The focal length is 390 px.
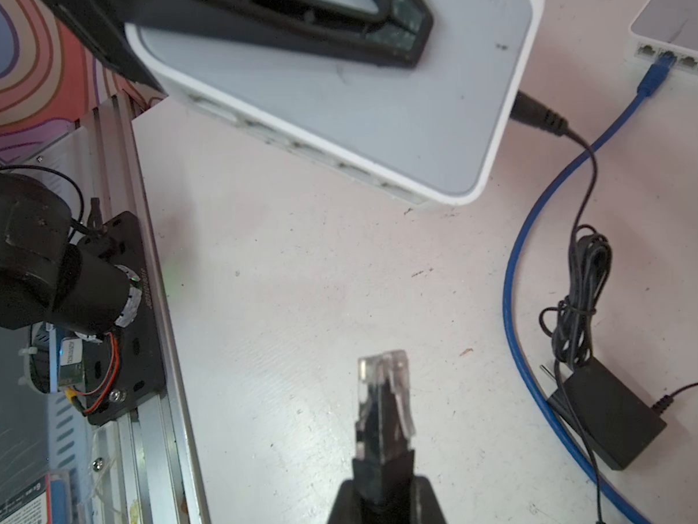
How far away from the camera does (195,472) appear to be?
11.81 inches

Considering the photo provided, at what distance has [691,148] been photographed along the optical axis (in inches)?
10.58

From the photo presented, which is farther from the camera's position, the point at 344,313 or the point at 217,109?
the point at 344,313

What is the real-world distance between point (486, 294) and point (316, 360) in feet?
0.454

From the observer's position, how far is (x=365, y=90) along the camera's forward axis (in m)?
0.111

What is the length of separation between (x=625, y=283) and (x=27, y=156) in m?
0.728

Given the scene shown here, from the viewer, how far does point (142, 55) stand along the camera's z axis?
0.340 ft

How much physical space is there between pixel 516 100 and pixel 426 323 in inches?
7.33

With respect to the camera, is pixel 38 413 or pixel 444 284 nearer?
pixel 444 284

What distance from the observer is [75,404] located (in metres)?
0.348

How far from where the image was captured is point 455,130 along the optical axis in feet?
0.373

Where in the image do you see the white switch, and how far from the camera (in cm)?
[388, 107], 11.2 cm

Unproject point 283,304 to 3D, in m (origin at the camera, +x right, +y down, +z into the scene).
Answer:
(-0.054, 0.035, 0.334)

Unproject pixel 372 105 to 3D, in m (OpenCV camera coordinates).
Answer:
(0.007, -0.041, 0.111)

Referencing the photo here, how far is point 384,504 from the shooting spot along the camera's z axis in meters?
0.079

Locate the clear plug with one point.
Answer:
[383,396]

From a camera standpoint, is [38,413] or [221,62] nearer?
[221,62]

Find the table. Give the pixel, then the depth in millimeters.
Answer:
(297, 269), 344 millimeters

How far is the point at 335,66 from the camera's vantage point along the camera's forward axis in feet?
0.361

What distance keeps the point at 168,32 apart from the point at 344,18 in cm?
4.5
